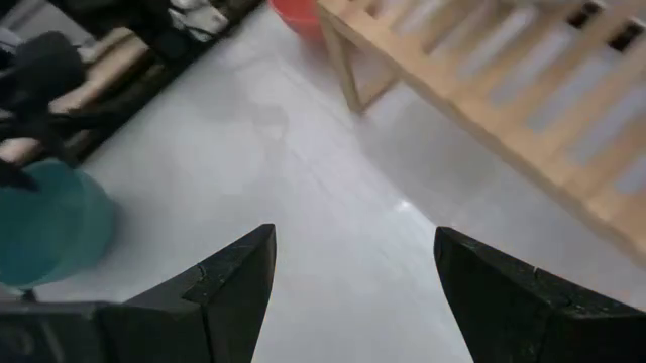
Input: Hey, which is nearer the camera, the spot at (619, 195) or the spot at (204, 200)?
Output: The spot at (619, 195).
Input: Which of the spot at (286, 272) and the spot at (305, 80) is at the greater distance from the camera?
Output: The spot at (305, 80).
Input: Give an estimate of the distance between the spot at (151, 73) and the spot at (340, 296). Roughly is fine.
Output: 47 centimetres.
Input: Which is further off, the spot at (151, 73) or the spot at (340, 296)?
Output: The spot at (151, 73).
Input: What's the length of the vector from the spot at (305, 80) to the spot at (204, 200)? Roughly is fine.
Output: 23 centimetres.
